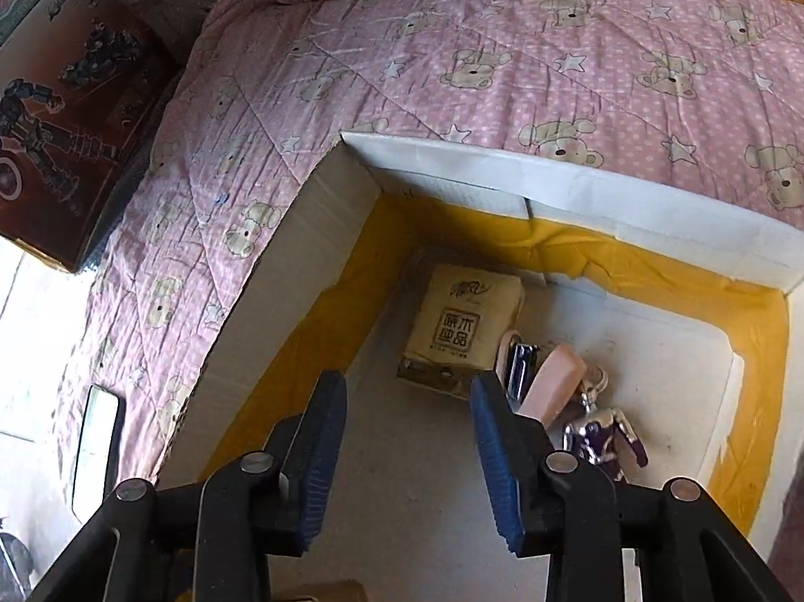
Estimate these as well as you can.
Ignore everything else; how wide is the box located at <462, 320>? 5.2 centimetres or so.
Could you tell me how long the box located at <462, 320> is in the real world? 7.4 centimetres.
